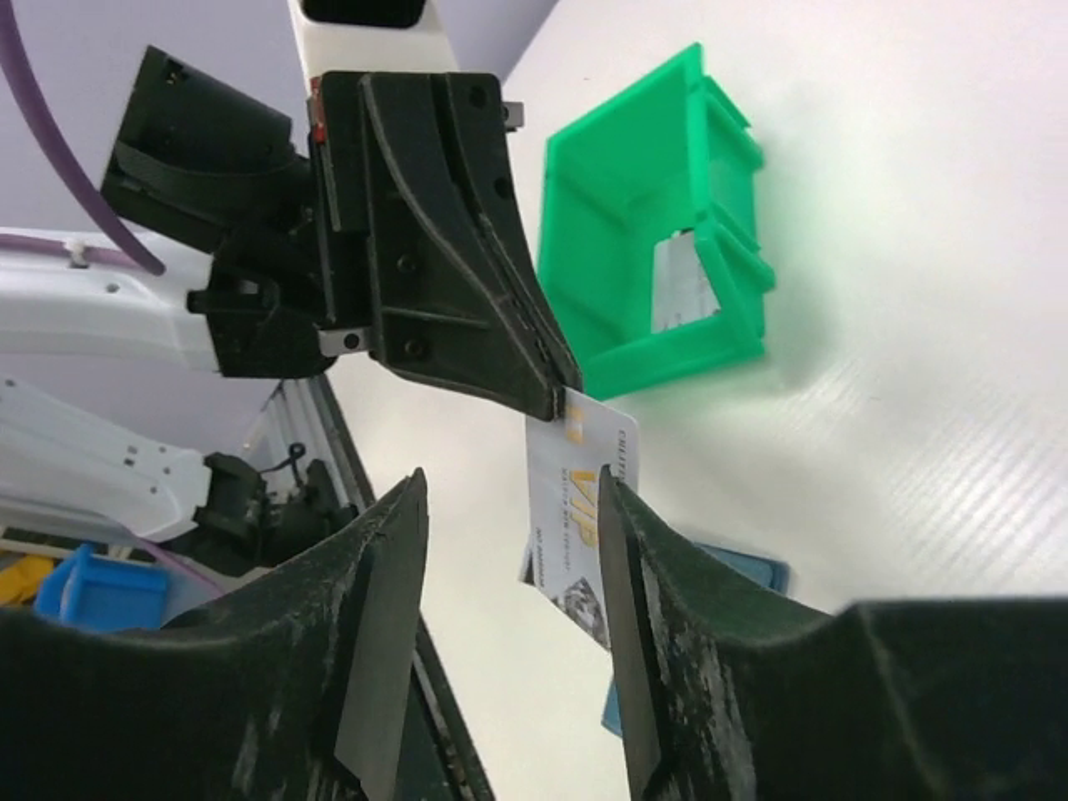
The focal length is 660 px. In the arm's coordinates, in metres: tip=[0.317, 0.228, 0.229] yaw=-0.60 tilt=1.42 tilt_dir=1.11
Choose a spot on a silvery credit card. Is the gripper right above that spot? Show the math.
Silvery credit card: at (569, 449)
Going straight down, the gripper lands at: (850, 617)
Gap right in the picture ≈ -0.014 m
Gap up in the picture ≈ 0.028 m
Picture right, in the arm's axes = (cos(yaw), sin(yaw)) = (cos(-0.60), sin(-0.60)) = (0.825, -0.565)
Picture up, in the arm's axes = (-sin(yaw), cos(yaw)) = (0.565, 0.825)
Move = gap right · picture right + gap up · picture up = -0.014 · (0.825, -0.565) + 0.028 · (0.565, 0.825) = (0.004, 0.031) m
Goal = tip + move = (0.317, 0.228) + (0.004, 0.031) = (0.321, 0.259) m
Distance to move = √(0.004² + 0.031²) = 0.031 m
Lined up (within 0.02 m)? 0.031 ≥ 0.02, so no
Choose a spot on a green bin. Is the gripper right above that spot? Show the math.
Green bin: at (651, 174)
Going straight down, the gripper lands at: (850, 617)
Gap right in the picture ≈ -0.057 m
Gap up in the picture ≈ 0.299 m
Picture right, in the arm's axes = (cos(yaw), sin(yaw)) = (cos(-0.60), sin(-0.60)) = (0.825, -0.565)
Picture up, in the arm's axes = (-sin(yaw), cos(yaw)) = (0.565, 0.825)
Move = gap right · picture right + gap up · picture up = -0.057 · (0.825, -0.565) + 0.299 · (0.565, 0.825) = (0.122, 0.279) m
Goal = tip + move = (0.317, 0.228) + (0.122, 0.279) = (0.439, 0.507) m
Distance to move = √(0.122² + 0.279²) = 0.305 m
Lined up (within 0.02 m)? 0.305 ≥ 0.02, so no
